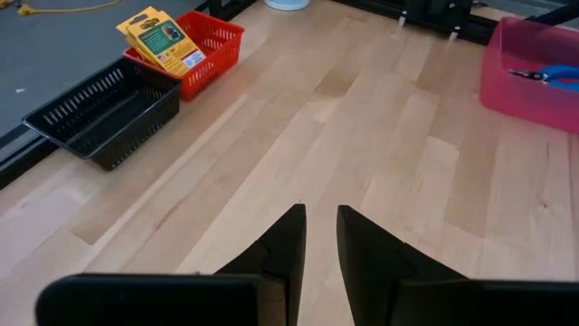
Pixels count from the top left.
Depth comparison of point 85,87 and point 254,60: the farther is point 254,60.
Of point 110,220 and point 414,134, the camera is farther from point 414,134.
Measured from the camera, point 507,115 is 47 centimetres away.
The vector from point 110,220 to point 391,81 has a length of 46 centimetres.
